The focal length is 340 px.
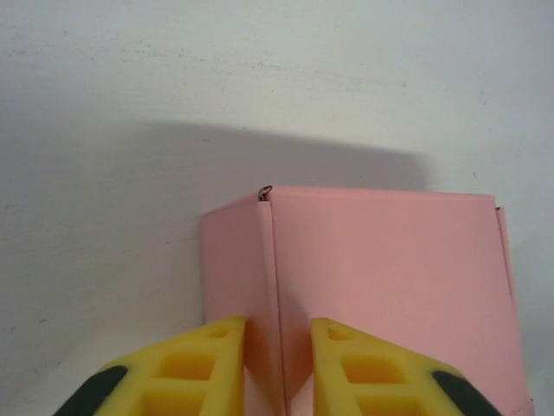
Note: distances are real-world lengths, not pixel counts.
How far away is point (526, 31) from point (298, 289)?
414mm

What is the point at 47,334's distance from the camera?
9.0 cm

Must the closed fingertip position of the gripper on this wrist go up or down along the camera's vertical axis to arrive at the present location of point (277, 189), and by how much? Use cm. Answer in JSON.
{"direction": "up", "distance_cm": 4.0}

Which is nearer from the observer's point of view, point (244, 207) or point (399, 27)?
point (244, 207)

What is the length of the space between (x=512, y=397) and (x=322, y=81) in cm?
16.2

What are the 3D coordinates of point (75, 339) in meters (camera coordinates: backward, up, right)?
(-0.093, -0.036, -0.055)

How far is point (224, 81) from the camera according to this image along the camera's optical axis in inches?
5.11

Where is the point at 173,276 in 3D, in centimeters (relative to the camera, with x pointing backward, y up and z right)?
(-11.1, -2.3, -3.3)

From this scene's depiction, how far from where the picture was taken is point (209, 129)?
0.407ft

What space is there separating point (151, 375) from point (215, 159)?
7.9 centimetres

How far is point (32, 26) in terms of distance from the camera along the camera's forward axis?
0.311 ft

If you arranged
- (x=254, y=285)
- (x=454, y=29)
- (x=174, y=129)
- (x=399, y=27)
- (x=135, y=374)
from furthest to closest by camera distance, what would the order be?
(x=454, y=29)
(x=399, y=27)
(x=174, y=129)
(x=254, y=285)
(x=135, y=374)

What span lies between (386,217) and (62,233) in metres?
0.099

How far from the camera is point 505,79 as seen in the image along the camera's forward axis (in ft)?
0.985

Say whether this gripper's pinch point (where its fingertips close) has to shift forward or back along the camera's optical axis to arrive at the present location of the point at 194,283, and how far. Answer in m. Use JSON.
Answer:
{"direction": "forward", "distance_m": 0.022}

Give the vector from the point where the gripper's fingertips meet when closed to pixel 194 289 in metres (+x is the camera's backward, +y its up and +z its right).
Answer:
(-0.022, 0.007, -0.029)

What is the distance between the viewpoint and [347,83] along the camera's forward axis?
17.2 centimetres

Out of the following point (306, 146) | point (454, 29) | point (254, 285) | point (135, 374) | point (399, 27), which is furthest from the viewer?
point (454, 29)

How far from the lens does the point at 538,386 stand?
0.274 meters

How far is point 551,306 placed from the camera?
0.310 metres

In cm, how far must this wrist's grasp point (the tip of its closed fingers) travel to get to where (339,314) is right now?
1.8

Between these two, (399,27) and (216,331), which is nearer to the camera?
(216,331)

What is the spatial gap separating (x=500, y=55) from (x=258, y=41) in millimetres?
269

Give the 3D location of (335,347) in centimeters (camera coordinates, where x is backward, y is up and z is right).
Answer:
(-7.2, -3.0, 1.3)

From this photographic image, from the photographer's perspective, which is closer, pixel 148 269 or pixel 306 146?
pixel 148 269

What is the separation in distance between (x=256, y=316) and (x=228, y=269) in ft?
0.062

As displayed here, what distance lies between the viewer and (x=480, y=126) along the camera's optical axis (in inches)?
10.24
